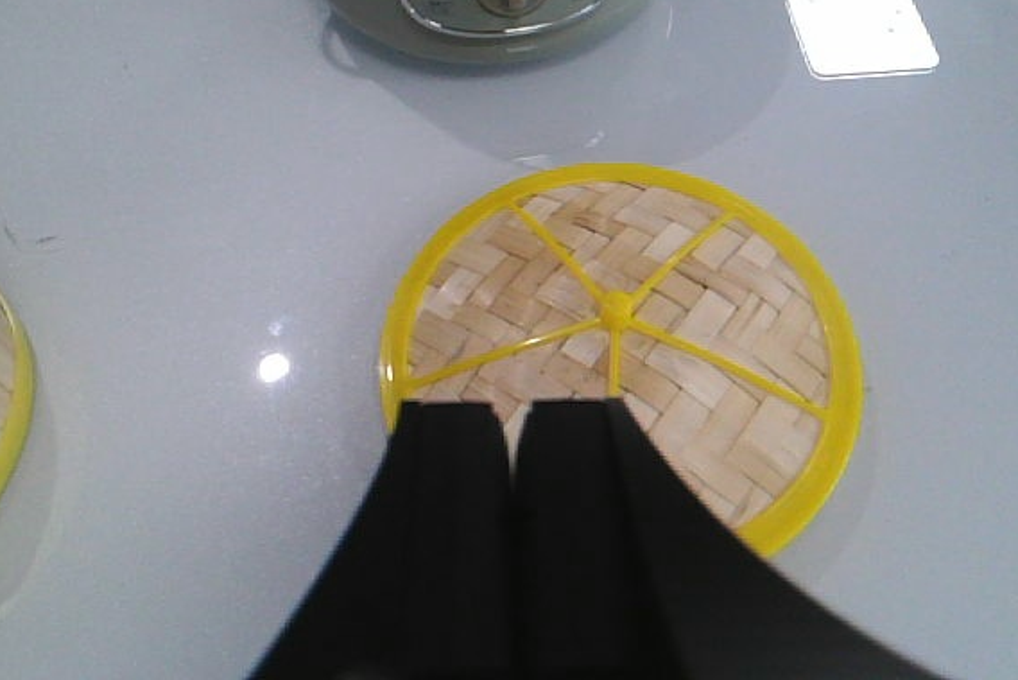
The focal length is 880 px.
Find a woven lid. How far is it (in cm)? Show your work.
Pixel: (638, 284)
Edge pixels: (420, 255), (859, 410)
Span in pixels = √((859 - 420)² + (410 - 255)²) = 466 px
Actual span ≈ 21.7 cm
Distance = focal length · actual span / span in pixels = 880 · 21.7 / 466 = 41.0 cm
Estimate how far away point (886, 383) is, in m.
0.419
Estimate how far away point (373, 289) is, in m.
0.461
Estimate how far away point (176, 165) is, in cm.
51.8
